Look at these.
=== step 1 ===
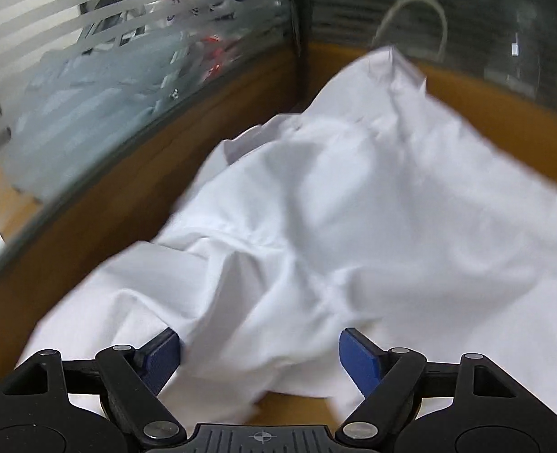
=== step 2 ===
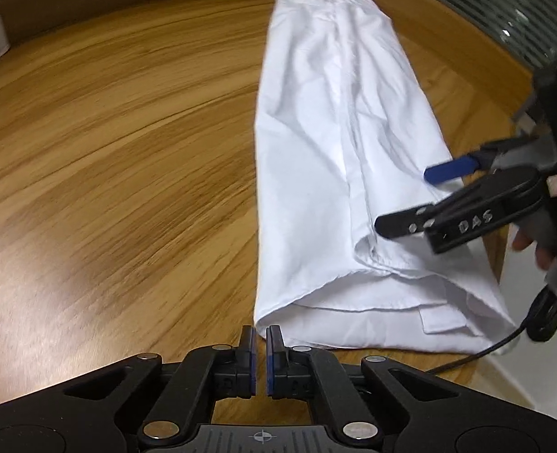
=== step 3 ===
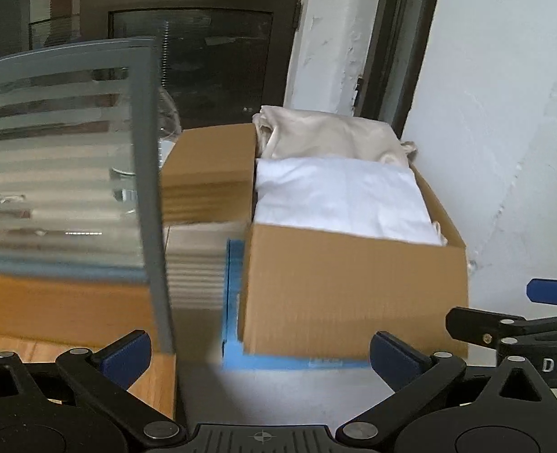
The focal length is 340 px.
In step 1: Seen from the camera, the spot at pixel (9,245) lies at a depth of 187 mm.
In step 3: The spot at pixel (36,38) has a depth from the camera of 853 mm.
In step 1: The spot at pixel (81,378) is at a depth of 74 mm.
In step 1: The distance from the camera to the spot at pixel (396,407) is 66 mm.
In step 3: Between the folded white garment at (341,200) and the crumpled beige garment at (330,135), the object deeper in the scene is the crumpled beige garment.
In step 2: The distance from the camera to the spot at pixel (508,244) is 321 mm.
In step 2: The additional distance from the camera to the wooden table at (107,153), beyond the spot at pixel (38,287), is 69 mm.
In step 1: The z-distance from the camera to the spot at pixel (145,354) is 98 mm.
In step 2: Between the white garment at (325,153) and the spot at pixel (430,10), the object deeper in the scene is the spot at pixel (430,10).
